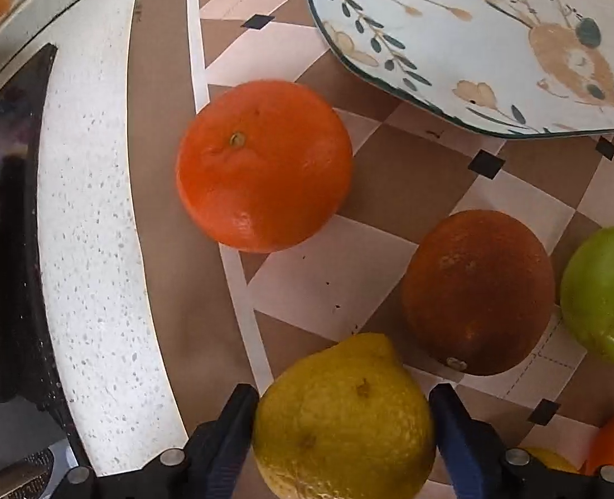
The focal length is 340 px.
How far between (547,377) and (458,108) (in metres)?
0.110

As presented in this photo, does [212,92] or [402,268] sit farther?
[212,92]

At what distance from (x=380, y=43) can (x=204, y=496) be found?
0.547 feet

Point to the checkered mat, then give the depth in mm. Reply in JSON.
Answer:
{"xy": [357, 255], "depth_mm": 123}

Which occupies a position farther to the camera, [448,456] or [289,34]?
[289,34]

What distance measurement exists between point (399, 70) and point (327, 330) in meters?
0.106

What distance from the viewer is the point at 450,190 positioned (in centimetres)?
12.0

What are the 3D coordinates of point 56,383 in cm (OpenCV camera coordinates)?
(-14.3, 6.6, 14.2)

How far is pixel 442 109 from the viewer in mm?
108

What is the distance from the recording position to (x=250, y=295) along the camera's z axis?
127 mm

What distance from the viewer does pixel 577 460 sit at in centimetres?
9.2

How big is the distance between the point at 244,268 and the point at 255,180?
4.9cm

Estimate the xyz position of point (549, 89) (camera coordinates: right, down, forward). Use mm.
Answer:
(103, -77, 112)

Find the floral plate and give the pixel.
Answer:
(506, 20)

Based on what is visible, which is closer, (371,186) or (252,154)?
(252,154)

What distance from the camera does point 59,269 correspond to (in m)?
0.149

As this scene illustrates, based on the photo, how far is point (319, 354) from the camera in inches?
4.00

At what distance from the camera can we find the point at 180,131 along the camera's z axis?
0.145 meters

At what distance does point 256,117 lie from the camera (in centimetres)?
9.0
